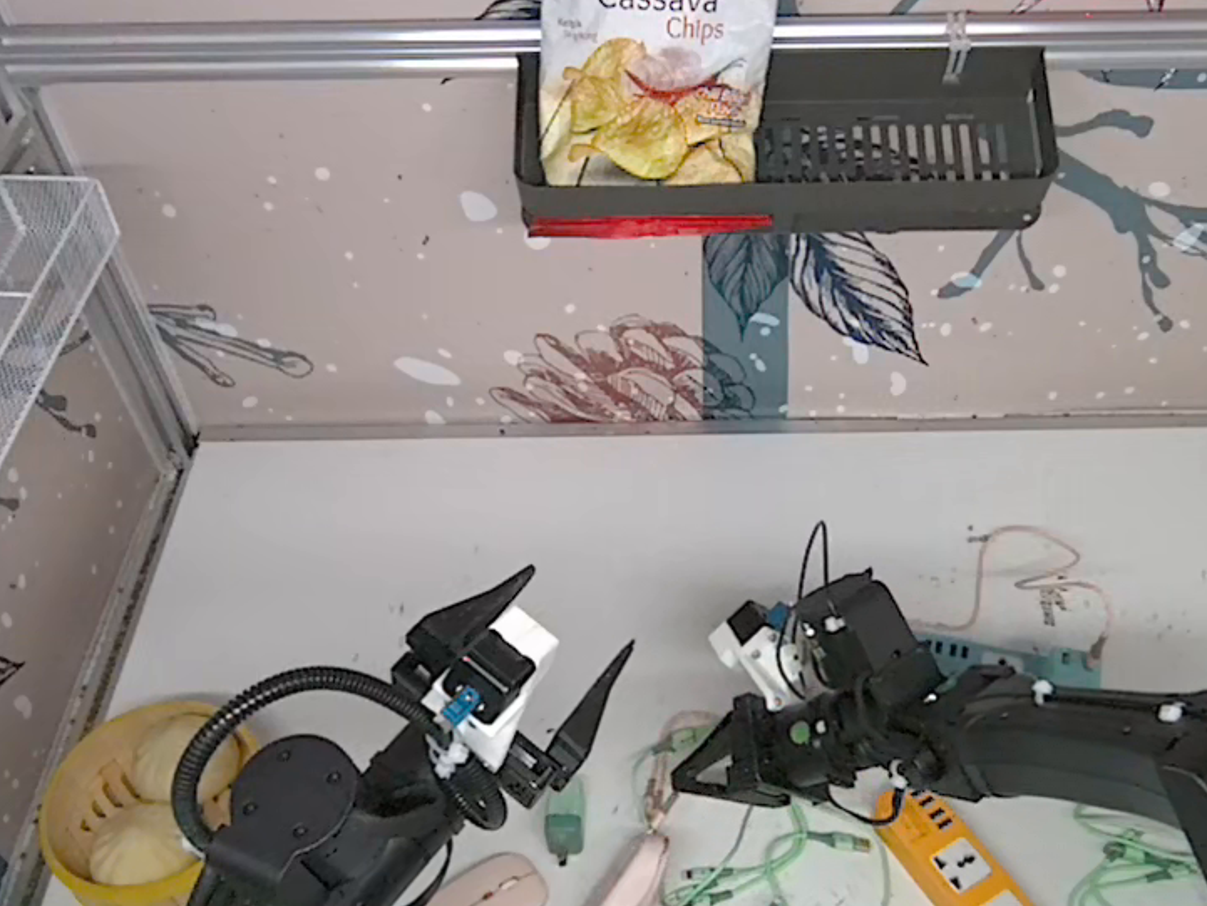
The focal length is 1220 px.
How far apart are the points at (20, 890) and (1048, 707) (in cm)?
82.5
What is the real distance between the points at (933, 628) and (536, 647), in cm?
58.6
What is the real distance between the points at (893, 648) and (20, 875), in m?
0.73
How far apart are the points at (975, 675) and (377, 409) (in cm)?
75.1
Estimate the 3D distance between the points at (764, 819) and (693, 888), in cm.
8.1
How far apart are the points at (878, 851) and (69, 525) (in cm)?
83.0
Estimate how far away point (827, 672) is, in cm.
80.9
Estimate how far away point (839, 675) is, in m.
0.80
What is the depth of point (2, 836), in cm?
98.6
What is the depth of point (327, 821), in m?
0.53
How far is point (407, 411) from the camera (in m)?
1.27
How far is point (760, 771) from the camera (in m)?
0.82
